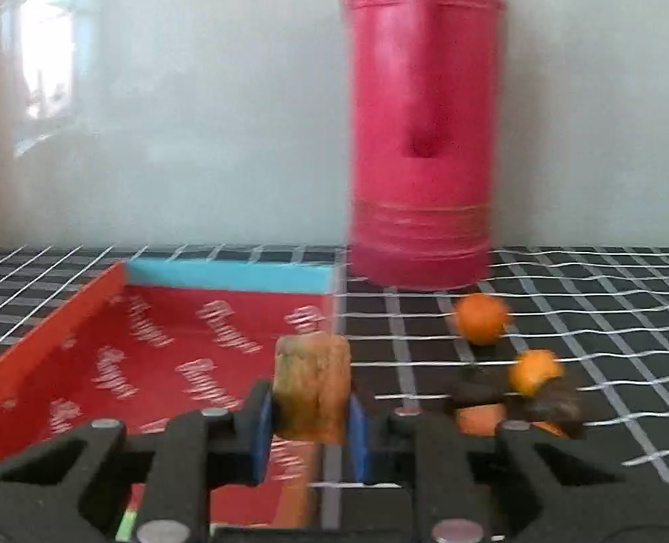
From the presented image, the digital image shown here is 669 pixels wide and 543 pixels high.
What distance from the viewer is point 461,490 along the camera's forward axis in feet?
0.235

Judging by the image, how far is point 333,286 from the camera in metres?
0.322

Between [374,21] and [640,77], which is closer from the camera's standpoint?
[374,21]

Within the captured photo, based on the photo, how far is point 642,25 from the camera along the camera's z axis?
1.653ft

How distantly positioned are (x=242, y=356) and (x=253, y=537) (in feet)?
0.957

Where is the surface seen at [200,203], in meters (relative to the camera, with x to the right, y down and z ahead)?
(-0.162, -0.083, 0.592)

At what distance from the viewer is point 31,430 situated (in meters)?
0.238

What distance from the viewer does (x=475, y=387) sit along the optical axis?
11.03 inches

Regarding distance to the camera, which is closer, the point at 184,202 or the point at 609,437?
the point at 609,437

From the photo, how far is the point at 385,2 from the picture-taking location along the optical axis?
1.241 feet

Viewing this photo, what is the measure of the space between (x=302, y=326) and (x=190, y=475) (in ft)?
0.959

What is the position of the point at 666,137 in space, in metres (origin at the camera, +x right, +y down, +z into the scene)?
(0.450, -0.180, 0.550)

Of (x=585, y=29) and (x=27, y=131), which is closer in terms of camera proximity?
(x=585, y=29)

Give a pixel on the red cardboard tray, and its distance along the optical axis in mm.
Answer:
(57,341), 274 mm

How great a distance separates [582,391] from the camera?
0.301m

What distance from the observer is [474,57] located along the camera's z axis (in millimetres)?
401

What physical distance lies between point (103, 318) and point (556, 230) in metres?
0.527

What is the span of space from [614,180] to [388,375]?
0.447 meters
